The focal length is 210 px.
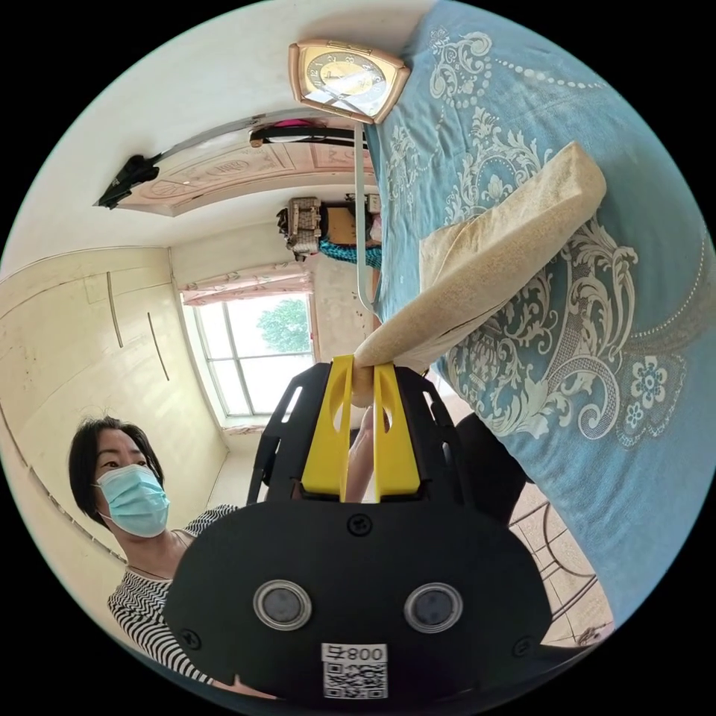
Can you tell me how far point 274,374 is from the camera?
154.74 inches

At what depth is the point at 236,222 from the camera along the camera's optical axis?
2.28 metres

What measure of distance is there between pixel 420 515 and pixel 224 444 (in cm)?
552.7

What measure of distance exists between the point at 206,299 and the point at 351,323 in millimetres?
2642

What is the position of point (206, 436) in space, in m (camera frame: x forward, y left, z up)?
(3.544, 3.254, -1.513)

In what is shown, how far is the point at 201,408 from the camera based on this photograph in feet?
11.70

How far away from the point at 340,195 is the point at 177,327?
3.65 meters

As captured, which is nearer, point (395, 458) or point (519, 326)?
point (395, 458)

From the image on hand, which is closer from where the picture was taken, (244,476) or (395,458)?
(395,458)

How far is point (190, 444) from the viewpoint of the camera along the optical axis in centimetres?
303.2

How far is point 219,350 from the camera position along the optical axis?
3.61m

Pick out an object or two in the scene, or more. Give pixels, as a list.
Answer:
- yellow pants (492, 254)
- blue patterned cloth (596, 359)

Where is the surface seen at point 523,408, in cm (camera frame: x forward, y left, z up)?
(23.7, -22.9, -6.1)

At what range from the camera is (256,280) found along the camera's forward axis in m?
2.87

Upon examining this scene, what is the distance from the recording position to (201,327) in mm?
3360

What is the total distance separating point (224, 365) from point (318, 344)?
6.859ft

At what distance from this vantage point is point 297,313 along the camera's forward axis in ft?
11.25

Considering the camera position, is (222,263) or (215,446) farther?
(215,446)
